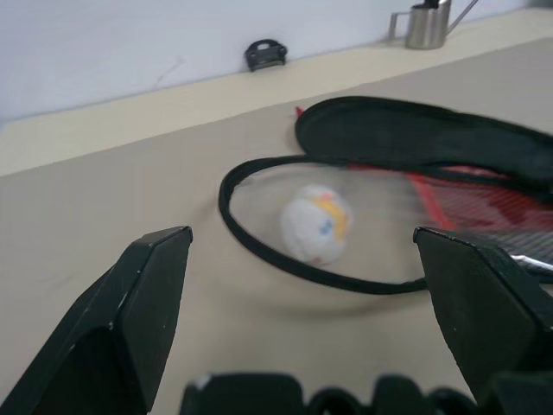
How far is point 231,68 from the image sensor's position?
63.0 centimetres

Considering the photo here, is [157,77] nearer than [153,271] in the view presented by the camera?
No

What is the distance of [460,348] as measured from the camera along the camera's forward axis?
0.259 ft

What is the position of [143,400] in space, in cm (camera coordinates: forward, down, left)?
(6.7, 3.8, 2.6)

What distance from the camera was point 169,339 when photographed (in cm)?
8.2

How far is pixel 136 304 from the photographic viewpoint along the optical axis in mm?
64

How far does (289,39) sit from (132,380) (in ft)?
2.212

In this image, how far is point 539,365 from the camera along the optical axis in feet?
0.198

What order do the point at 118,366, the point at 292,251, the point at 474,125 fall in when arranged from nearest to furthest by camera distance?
the point at 118,366, the point at 292,251, the point at 474,125

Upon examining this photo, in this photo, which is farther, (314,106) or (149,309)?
(314,106)

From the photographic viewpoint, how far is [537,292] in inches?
2.53

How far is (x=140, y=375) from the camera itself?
0.213 ft

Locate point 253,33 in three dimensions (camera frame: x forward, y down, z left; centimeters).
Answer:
(60.8, -31.7, 4.0)

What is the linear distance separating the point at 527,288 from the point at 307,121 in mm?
359

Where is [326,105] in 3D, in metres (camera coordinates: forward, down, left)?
(0.427, -0.130, -0.063)

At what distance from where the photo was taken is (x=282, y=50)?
62.1 cm

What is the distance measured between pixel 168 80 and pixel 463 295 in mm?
626

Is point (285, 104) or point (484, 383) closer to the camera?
point (484, 383)

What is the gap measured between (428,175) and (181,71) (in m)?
0.493

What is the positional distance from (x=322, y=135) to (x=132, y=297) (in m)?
0.335

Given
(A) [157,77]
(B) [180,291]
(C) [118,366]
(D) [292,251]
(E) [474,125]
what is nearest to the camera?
(C) [118,366]

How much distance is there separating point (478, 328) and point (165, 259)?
0.071 m

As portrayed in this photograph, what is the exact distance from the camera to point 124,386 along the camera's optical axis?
2.51 inches
